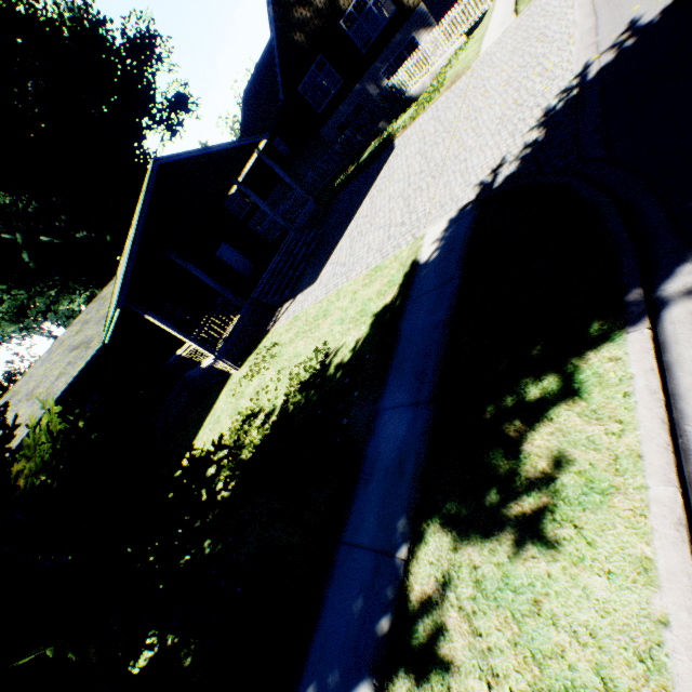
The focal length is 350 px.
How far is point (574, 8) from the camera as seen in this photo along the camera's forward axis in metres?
8.48

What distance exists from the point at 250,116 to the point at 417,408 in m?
40.7

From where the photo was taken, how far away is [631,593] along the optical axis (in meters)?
2.12

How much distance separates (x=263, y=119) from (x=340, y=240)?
2828 centimetres

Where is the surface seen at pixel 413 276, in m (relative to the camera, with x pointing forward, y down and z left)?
(6.68, -1.35, -1.30)

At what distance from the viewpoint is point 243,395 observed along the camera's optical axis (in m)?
11.1

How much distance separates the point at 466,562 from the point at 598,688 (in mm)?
1046

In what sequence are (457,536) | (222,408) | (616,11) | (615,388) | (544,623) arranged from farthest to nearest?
1. (222,408)
2. (616,11)
3. (457,536)
4. (615,388)
5. (544,623)

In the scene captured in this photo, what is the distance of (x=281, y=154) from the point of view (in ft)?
114

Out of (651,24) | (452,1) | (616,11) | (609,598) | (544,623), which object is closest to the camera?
(609,598)

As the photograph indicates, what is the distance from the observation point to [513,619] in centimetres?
249

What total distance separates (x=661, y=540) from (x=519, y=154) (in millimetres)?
6479

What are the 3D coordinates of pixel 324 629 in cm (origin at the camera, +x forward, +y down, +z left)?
(364, 299, 22)

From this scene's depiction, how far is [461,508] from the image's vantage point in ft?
10.7

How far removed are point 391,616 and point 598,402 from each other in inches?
104

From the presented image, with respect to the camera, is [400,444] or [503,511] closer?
[503,511]

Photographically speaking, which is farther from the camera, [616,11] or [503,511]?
[616,11]

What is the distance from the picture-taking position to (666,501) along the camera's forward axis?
88.0 inches

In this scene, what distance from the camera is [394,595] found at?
10.8 feet

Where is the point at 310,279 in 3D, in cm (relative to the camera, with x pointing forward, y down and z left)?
(1305, -251, 133)

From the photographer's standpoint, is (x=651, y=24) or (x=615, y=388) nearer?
(x=615, y=388)

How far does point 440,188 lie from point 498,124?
1.74m

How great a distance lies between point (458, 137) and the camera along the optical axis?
374 inches
